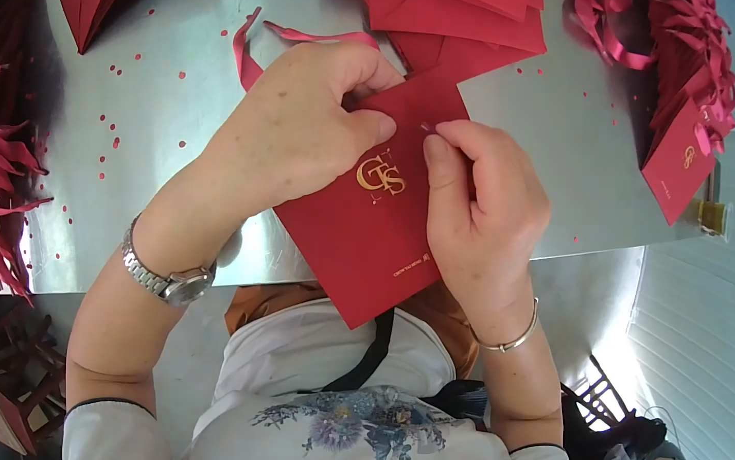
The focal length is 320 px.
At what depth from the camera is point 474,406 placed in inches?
13.02

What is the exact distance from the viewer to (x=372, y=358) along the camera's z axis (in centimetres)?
29.8

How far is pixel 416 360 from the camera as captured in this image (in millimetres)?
315

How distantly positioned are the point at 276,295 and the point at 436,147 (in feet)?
0.875

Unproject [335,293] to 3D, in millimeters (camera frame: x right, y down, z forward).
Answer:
(-23, 45, 219)

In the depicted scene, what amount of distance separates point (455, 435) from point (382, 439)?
0.066 meters

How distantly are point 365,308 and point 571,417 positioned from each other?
1969 mm

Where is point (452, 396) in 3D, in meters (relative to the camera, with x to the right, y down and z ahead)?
(0.104, 0.191, 0.324)

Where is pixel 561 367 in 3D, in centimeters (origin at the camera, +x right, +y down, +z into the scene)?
(112.9, 75.0, 142.8)

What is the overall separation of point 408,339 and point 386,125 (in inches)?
9.60

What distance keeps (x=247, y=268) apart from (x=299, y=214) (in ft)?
0.676

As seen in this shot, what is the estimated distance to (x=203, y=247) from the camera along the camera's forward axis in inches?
5.67

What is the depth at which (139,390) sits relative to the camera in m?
0.162

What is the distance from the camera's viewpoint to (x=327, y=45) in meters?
0.129

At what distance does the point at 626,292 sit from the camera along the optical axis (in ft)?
4.618

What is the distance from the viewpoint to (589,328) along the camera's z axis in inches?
54.96

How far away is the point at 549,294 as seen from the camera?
1.237 m

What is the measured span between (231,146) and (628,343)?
2507 millimetres
